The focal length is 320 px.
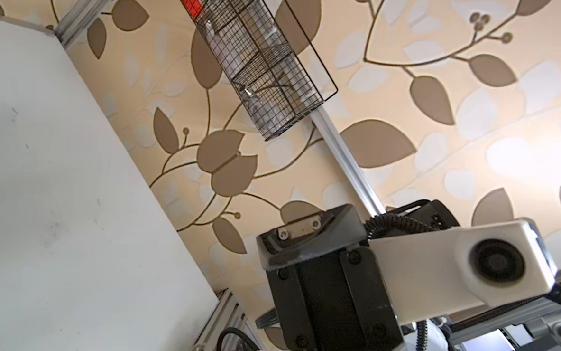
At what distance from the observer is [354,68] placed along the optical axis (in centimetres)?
68.4

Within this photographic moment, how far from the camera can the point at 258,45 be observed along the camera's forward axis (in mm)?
667

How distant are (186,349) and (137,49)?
64.2cm

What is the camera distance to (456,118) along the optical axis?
2.213ft

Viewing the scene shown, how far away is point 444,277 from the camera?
18.8cm

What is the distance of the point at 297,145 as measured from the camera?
0.72 m

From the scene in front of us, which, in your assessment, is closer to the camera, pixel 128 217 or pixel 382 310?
pixel 382 310

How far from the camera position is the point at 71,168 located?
0.53 m

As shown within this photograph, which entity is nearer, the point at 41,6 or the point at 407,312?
the point at 407,312

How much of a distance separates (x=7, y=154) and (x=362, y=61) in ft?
2.14

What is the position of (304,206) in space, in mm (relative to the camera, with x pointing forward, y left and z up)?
(742, -49, -69)

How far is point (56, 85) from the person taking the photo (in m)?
0.61

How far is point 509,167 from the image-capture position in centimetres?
67.5

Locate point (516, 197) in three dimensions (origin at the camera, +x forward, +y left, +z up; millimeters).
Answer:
(682, -441, -42)

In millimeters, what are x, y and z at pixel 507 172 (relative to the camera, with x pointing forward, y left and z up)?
(677, -421, 3)

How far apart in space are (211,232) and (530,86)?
2.266 feet

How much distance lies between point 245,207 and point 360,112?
1.049 feet

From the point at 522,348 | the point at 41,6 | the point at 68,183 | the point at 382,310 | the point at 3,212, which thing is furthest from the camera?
the point at 522,348

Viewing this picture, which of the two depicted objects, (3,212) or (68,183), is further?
(68,183)

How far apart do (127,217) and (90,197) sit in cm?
8.3

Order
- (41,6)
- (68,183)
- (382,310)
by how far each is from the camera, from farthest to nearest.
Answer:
(41,6) > (68,183) > (382,310)

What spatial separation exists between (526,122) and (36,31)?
3.273 feet

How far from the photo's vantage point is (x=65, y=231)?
452 mm
